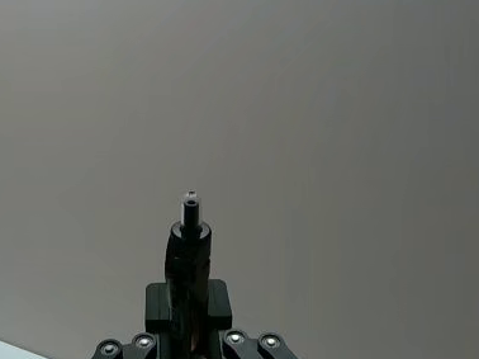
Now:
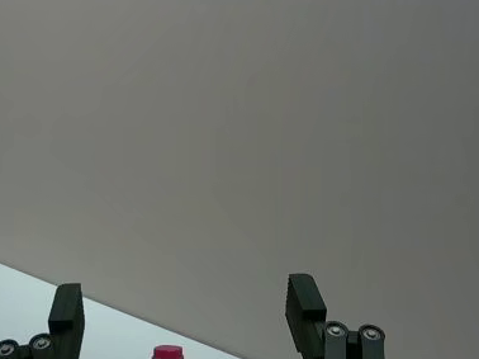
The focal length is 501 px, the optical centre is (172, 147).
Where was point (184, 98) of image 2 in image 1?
[138, 169]
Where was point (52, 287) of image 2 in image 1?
[8, 346]
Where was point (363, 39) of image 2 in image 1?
[287, 125]
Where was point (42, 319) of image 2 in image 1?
out of view
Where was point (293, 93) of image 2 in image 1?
[231, 167]
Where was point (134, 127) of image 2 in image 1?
[93, 194]
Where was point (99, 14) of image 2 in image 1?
[64, 93]
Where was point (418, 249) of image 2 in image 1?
[337, 302]
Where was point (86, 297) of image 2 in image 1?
[42, 355]
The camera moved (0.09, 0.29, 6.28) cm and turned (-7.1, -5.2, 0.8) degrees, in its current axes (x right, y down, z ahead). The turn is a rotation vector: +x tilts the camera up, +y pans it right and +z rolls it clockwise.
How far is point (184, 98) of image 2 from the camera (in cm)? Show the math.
Match in image 1: (138, 169)
Lens distortion: small
With the camera's turn undone = (138, 169) rotated by (7.1, 5.2, -0.8) degrees = (183, 107)
Disparity in y = 107 − 98 = 9 px, too small to triangulate
Estimated depth ≈ 46.7 cm
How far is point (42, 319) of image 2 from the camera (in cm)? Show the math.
Match in image 1: out of view, so can't triangulate
Estimated depth ≈ 53.1 cm
